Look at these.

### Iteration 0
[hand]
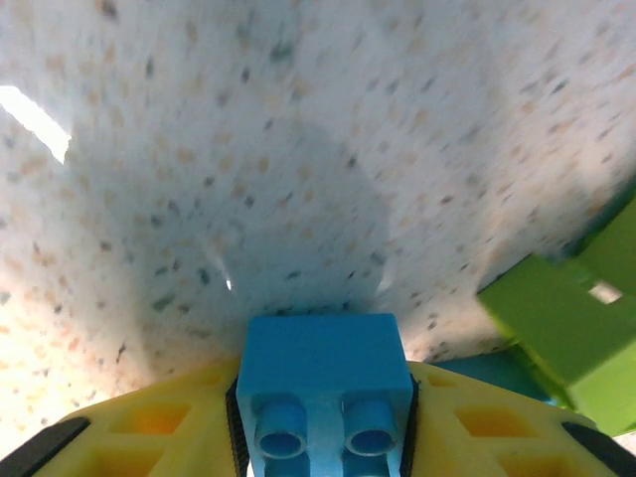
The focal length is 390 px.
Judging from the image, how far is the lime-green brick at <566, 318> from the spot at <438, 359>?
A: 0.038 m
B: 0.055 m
A

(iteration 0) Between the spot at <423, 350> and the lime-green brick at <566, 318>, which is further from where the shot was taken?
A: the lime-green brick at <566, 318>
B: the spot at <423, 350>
B

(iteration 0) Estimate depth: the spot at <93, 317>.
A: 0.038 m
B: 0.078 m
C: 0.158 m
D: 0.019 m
B


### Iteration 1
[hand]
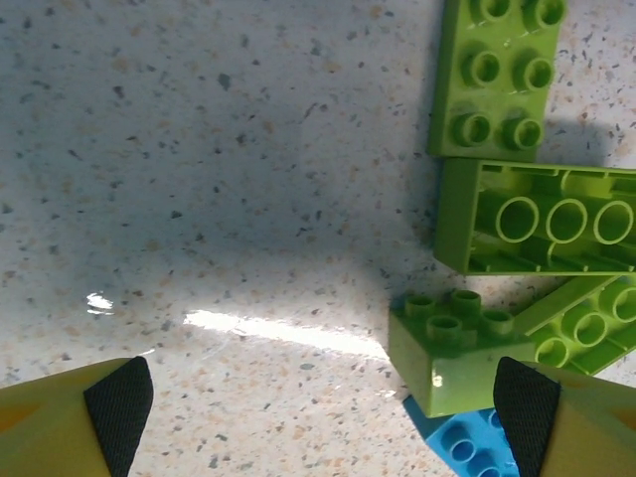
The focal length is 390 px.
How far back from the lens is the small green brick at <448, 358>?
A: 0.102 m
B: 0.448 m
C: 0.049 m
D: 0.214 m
A


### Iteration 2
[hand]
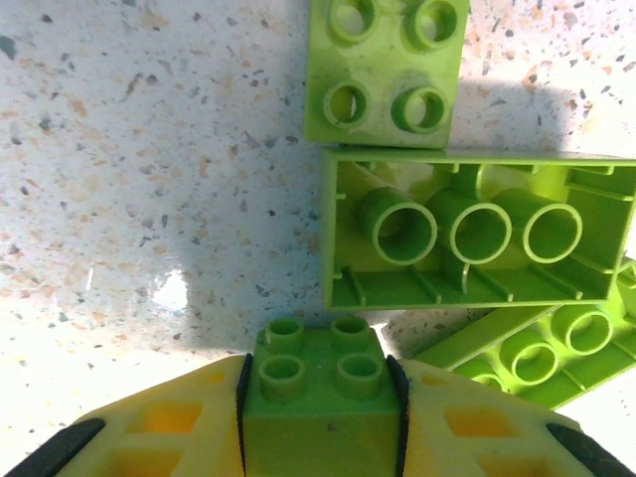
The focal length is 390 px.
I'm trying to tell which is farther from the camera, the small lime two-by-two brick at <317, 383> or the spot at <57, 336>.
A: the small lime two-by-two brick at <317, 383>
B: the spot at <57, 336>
B


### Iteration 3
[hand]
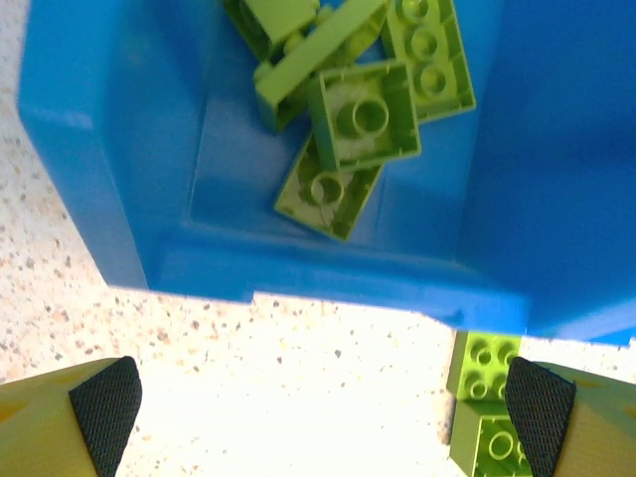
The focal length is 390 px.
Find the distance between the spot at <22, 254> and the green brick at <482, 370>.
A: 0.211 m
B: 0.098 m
A

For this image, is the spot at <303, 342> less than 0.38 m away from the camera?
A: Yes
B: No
A

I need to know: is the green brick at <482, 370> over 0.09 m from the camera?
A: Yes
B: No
A

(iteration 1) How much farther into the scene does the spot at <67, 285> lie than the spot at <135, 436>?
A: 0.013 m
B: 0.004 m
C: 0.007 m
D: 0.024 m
D


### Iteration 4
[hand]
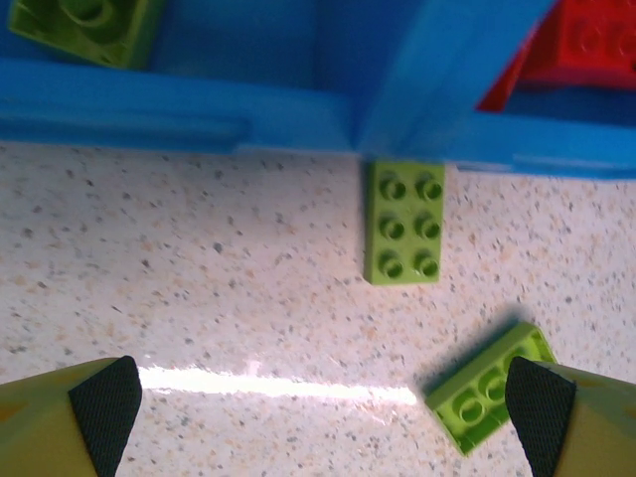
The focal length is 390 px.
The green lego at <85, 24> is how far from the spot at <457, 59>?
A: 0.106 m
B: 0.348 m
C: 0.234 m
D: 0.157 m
A


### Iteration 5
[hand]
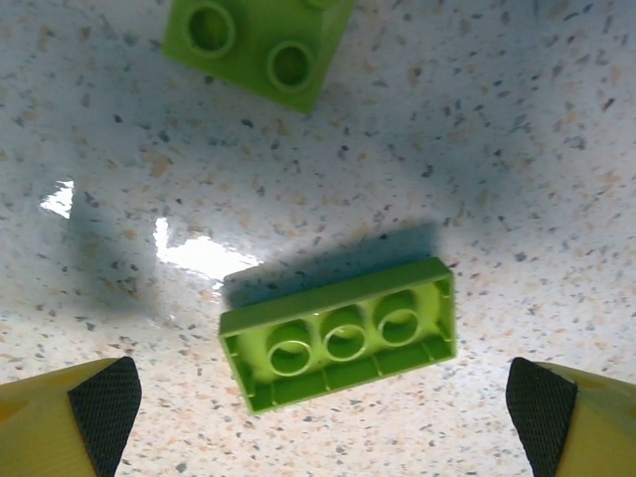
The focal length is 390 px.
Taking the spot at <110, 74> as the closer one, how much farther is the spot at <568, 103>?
0.020 m

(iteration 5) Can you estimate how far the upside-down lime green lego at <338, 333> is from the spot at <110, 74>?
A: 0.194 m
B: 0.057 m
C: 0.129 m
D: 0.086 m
D

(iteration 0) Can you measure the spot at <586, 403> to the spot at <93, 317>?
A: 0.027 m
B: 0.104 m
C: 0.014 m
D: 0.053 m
B

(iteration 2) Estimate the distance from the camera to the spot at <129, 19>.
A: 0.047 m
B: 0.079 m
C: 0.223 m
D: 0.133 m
B

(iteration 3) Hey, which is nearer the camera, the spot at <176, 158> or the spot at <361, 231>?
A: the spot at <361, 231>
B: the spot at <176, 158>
B

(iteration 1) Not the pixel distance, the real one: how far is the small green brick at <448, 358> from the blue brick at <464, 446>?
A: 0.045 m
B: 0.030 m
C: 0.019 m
A

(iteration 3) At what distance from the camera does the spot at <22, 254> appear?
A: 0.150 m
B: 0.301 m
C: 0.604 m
A

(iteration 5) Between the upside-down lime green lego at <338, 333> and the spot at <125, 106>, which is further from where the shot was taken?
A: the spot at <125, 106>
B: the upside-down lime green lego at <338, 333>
B

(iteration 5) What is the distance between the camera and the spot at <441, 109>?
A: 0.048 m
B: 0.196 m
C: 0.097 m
C

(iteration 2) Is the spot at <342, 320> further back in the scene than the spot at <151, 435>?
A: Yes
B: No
A

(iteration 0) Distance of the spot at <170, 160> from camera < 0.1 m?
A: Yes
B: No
A

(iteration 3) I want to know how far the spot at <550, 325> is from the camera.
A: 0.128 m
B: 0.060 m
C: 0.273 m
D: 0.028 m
A

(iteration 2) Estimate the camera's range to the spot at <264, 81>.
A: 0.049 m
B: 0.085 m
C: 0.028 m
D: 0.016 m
B

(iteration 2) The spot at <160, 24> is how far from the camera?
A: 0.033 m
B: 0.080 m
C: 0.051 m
B

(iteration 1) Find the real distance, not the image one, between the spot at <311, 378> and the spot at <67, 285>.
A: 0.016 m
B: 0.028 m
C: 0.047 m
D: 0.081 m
D

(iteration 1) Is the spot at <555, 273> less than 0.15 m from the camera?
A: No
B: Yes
B

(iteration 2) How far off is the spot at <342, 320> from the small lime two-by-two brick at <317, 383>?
0.018 m

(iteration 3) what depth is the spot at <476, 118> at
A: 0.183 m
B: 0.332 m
A

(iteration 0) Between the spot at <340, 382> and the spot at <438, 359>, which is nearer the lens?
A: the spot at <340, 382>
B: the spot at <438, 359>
A

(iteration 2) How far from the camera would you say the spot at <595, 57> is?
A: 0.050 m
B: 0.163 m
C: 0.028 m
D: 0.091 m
D

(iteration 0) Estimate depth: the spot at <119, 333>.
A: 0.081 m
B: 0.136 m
A

